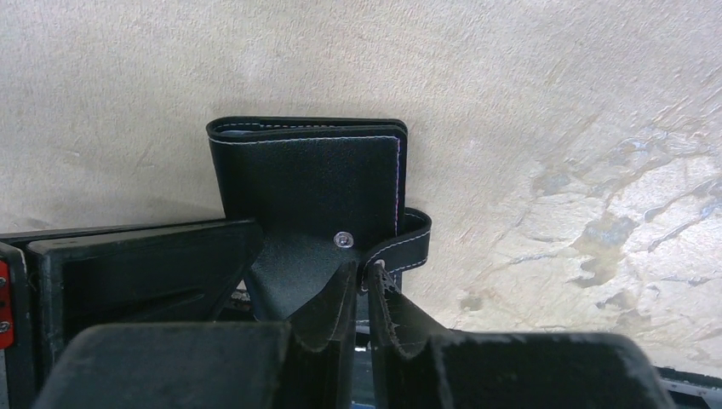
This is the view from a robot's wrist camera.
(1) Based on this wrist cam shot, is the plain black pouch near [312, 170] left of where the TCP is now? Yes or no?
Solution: yes
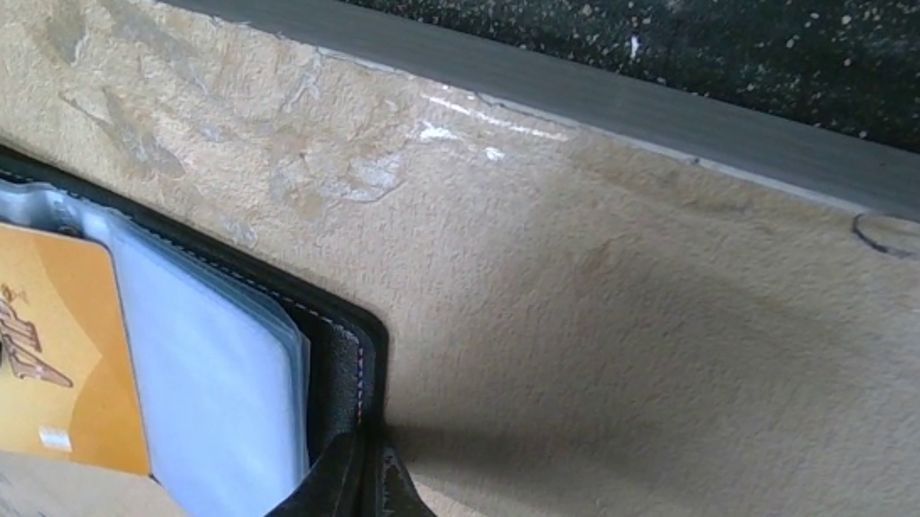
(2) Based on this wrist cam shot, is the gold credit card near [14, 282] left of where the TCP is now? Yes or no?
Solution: yes
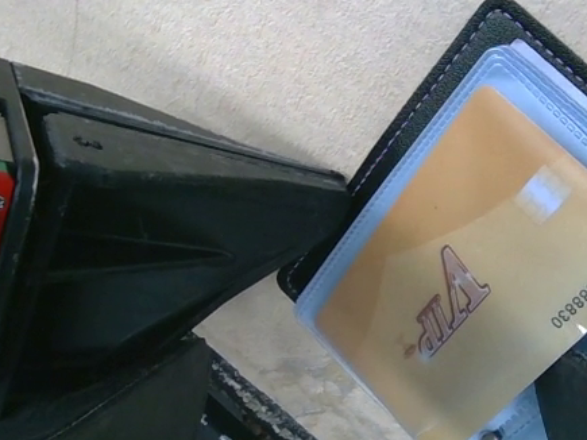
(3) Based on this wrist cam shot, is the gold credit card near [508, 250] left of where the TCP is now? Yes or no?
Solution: no
